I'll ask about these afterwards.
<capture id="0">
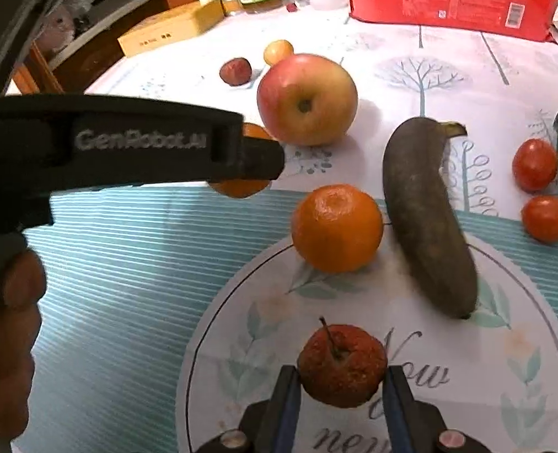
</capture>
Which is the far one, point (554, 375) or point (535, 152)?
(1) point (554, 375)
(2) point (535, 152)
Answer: 2
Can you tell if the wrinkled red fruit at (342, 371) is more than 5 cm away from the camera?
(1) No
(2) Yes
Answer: 2
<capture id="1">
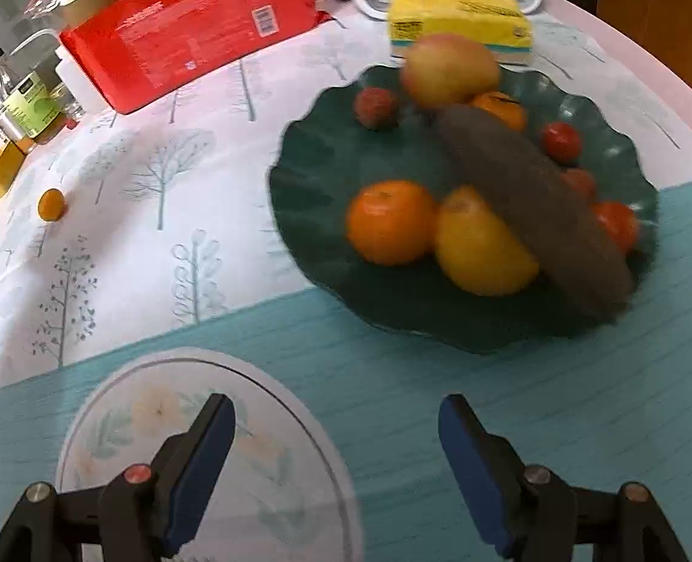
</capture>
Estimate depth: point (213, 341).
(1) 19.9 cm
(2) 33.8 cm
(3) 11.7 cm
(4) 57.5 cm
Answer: 1
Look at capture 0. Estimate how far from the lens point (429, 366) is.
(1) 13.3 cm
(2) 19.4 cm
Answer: 1
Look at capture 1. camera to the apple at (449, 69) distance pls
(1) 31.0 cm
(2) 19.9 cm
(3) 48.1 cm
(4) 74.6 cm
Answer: 2
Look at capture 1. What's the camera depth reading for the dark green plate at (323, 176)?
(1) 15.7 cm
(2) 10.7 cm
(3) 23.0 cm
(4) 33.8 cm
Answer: 3
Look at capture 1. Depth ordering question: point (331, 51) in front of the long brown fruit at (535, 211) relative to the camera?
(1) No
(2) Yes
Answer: 1
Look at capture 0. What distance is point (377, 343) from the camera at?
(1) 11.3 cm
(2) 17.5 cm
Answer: 1
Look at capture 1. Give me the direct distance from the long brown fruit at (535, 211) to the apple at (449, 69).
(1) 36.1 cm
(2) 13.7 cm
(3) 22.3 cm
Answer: 2
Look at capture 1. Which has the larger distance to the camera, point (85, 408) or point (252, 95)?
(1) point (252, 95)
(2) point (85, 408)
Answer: 1
